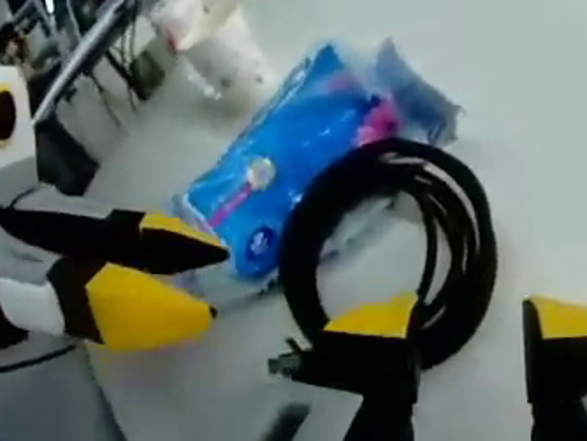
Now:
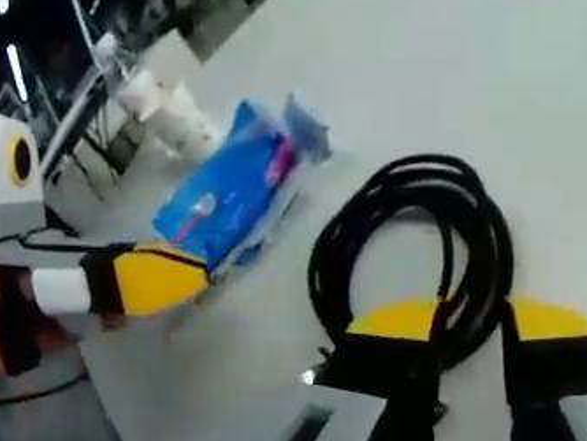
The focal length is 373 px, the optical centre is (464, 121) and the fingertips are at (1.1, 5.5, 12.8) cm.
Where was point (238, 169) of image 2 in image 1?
[310, 131]
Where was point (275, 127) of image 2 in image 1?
[370, 85]
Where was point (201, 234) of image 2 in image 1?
[251, 212]
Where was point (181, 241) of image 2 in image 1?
[223, 218]
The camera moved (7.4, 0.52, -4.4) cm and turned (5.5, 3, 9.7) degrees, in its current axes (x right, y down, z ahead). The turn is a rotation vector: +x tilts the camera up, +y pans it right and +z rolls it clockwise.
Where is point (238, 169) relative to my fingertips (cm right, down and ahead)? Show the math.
In image 1: (310, 131)
Lens distortion: too large to triangulate
Depth by eye ≈ 24.4 cm
Right of the camera ≈ -17.1 cm
Down from the camera ≈ 3.7 cm
From the fingertips = (right, down, depth) - fingertips = (-17.1, 3.7, 24.4) - (1.1, 5.5, 12.8) = (-18.2, -1.8, 11.6) cm
Would the fingertips close on that exact spot? no
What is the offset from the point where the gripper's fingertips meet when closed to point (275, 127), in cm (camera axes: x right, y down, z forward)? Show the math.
In image 1: (370, 85)
Lens distortion: too large to triangulate
Depth by eye ≈ 25.1 cm
Right of the camera ≈ -13.9 cm
Down from the camera ≈ 0.4 cm
From the fingertips = (right, down, depth) - fingertips = (-13.9, 0.4, 25.1) - (1.1, 5.5, 12.8) = (-15.0, -5.1, 12.3) cm
Would the fingertips close on that exact spot? no
